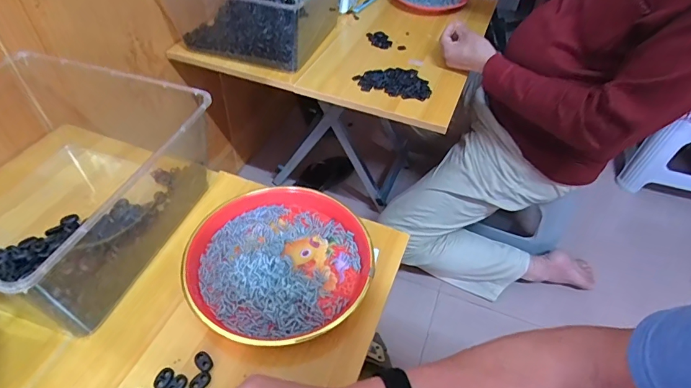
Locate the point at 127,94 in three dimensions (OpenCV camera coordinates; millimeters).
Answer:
(-384, -175, 744)

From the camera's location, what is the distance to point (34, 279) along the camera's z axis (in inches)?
13.16

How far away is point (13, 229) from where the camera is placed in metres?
0.518

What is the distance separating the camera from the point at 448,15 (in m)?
0.922

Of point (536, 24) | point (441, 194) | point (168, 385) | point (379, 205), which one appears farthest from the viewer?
point (379, 205)

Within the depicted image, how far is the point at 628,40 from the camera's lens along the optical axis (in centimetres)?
56.8

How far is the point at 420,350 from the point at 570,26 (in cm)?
68.5

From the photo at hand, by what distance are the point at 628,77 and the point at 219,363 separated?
24.68 inches

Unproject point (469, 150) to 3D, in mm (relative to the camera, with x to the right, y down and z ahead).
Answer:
(255, -88, 866)

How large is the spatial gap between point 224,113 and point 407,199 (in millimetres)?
488

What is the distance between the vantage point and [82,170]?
1.975 ft

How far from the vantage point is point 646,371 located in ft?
0.993

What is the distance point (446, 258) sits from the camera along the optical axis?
0.954 meters

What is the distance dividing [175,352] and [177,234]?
166 millimetres

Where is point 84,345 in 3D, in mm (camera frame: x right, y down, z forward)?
(-272, 158, 440)

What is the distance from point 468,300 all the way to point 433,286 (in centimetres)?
8.6

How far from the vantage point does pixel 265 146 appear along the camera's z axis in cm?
139.1

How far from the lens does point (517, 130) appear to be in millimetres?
799

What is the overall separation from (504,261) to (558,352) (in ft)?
2.027

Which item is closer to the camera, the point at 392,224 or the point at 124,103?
the point at 124,103

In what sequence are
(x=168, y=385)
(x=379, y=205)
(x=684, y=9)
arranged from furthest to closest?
(x=379, y=205), (x=684, y=9), (x=168, y=385)

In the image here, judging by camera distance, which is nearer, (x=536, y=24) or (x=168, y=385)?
(x=168, y=385)

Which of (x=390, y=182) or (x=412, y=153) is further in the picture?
(x=412, y=153)
